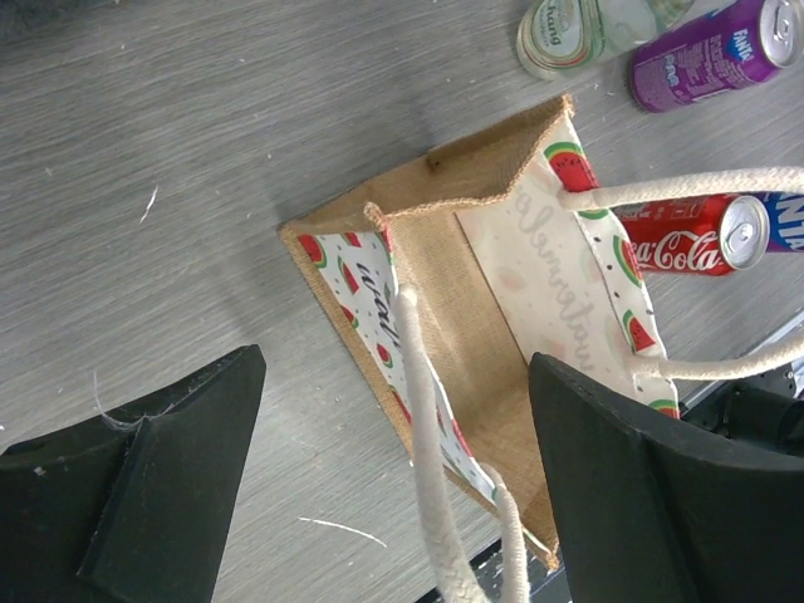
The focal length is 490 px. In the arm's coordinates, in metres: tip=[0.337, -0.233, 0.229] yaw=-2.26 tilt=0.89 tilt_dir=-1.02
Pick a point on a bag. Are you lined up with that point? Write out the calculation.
Bag: pixel (520, 266)
Where the gripper would land if lowered vertically: (284, 309)
Offset right in the picture ≈ 0.163 m
Offset up in the picture ≈ 0.032 m
Picture right, in the arm's axes = (cos(yaw), sin(yaw)) = (cos(-2.26), sin(-2.26)) = (-0.636, -0.772)
Picture up, in the arm's axes = (-sin(yaw), cos(yaw)) = (0.772, -0.636)
Move = offset right · picture right + offset up · picture up = 0.163 · (-0.636, -0.772) + 0.032 · (0.772, -0.636) = (-0.079, -0.146) m
Goal = tip + move = (0.337, -0.233) + (-0.079, -0.146) = (0.258, -0.379) m
Distance to move = √((-0.079)² + (-0.146)²) = 0.166 m
Lined up (within 0.02 m)? 0.166 ≥ 0.02, so no
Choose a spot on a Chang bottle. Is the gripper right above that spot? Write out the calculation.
Chang bottle: pixel (565, 37)
Where the gripper would land if lowered vertically: (284, 309)
Offset right in the picture ≈ 0.184 m
Offset up in the picture ≈ 0.195 m
Picture right, in the arm's axes = (cos(yaw), sin(yaw)) = (cos(-2.26), sin(-2.26)) = (-0.636, -0.772)
Picture up, in the arm's axes = (-sin(yaw), cos(yaw)) = (0.772, -0.636)
Move = offset right · picture right + offset up · picture up = 0.184 · (-0.636, -0.772) + 0.195 · (0.772, -0.636) = (0.034, -0.266) m
Goal = tip + move = (0.337, -0.233) + (0.034, -0.266) = (0.371, -0.499) m
Distance to move = √(0.034² + (-0.266)²) = 0.268 m
Lined up (within 0.02 m)? 0.268 ≥ 0.02, so no
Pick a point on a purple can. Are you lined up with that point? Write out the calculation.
Purple can: pixel (735, 47)
Where the gripper would land if lowered vertically: (284, 309)
Offset right in the picture ≈ 0.306 m
Offset up in the picture ≈ 0.194 m
Picture right, in the arm's axes = (cos(yaw), sin(yaw)) = (cos(-2.26), sin(-2.26)) = (-0.636, -0.772)
Picture up, in the arm's axes = (-sin(yaw), cos(yaw)) = (0.772, -0.636)
Move = offset right · picture right + offset up · picture up = 0.306 · (-0.636, -0.772) + 0.194 · (0.772, -0.636) = (-0.045, -0.360) m
Goal = tip + move = (0.337, -0.233) + (-0.045, -0.360) = (0.292, -0.593) m
Distance to move = √((-0.045)² + (-0.360)²) = 0.363 m
Lined up (within 0.02 m)? 0.363 ≥ 0.02, so no
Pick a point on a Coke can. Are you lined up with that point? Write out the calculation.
Coke can: pixel (712, 235)
Where the gripper would land if lowered vertically: (284, 309)
Offset right in the picture ≈ 0.283 m
Offset up in the picture ≈ 0.056 m
Picture right, in the arm's axes = (cos(yaw), sin(yaw)) = (cos(-2.26), sin(-2.26)) = (-0.636, -0.772)
Picture up, in the arm's axes = (-sin(yaw), cos(yaw)) = (0.772, -0.636)
Move = offset right · picture right + offset up · picture up = 0.283 · (-0.636, -0.772) + 0.056 · (0.772, -0.636) = (-0.137, -0.254) m
Goal = tip + move = (0.337, -0.233) + (-0.137, -0.254) = (0.200, -0.487) m
Distance to move = √((-0.137)² + (-0.254)²) = 0.289 m
Lined up (within 0.02 m)? 0.289 ≥ 0.02, so no
